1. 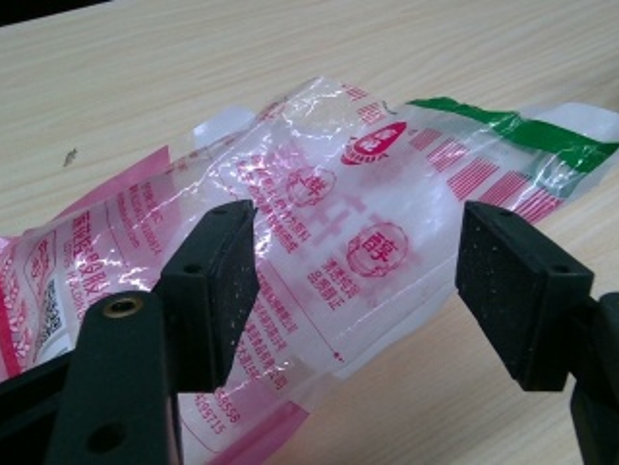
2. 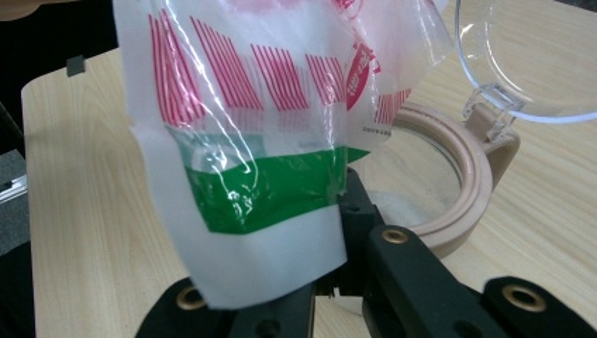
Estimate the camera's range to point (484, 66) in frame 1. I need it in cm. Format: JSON {"result_cm": 29}
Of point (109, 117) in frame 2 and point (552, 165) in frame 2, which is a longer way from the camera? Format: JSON {"result": "point (109, 117) in frame 2"}
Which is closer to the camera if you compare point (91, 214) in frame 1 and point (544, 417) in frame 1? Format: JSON {"result": "point (544, 417) in frame 1"}
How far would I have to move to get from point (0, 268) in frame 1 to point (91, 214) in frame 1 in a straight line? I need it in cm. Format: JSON {"result_cm": 6}
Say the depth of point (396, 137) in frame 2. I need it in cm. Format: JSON {"result_cm": 15}
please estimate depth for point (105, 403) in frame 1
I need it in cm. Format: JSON {"result_cm": 5}
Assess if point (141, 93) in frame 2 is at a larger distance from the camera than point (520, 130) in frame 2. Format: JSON {"result": false}
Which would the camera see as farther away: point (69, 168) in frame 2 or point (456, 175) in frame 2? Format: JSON {"result": "point (69, 168) in frame 2"}
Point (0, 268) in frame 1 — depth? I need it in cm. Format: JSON {"result_cm": 19}
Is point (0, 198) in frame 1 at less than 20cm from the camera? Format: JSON {"result": false}
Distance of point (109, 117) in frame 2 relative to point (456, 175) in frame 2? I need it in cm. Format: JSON {"result_cm": 33}
